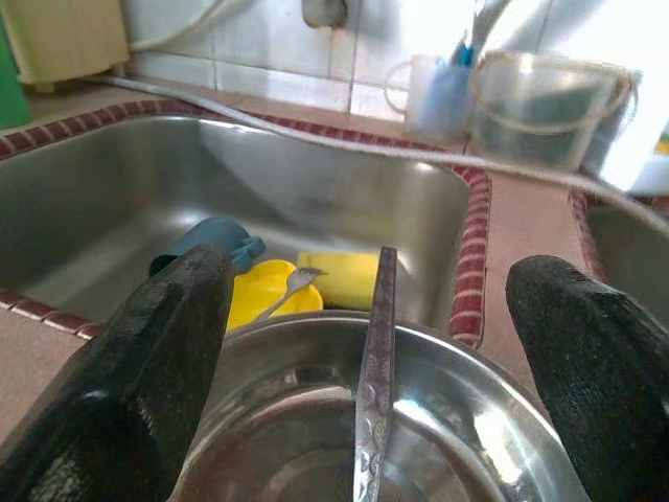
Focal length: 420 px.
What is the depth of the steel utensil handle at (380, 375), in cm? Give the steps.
True size ≈ 1.2 cm
Opposite edges: (360, 374), (393, 376)
Apparent size = √((393 - 360)² + (376 - 374)²) = 33 px
Depth = focal length × true size / apparent size = 420 × 1.2 / 33 = 15.3 cm
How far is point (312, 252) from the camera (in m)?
0.490
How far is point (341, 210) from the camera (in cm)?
48.7
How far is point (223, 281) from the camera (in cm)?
9.3
